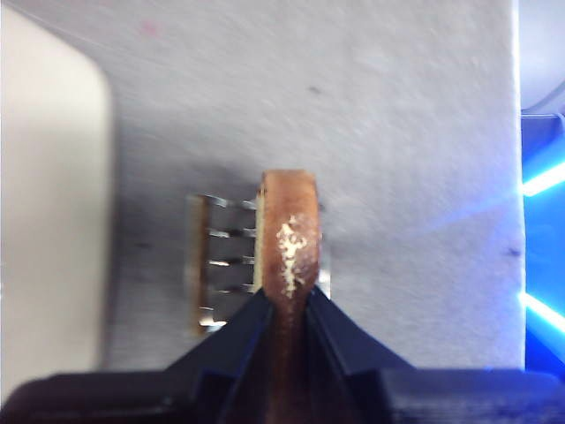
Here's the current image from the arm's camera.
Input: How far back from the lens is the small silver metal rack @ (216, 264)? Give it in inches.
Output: 11.3 inches
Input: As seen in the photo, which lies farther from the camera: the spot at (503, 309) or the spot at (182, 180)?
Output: the spot at (182, 180)
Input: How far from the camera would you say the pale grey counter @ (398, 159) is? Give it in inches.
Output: 10.5 inches
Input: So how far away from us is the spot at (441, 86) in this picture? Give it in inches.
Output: 10.3 inches
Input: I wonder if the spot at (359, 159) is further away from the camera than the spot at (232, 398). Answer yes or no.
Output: yes
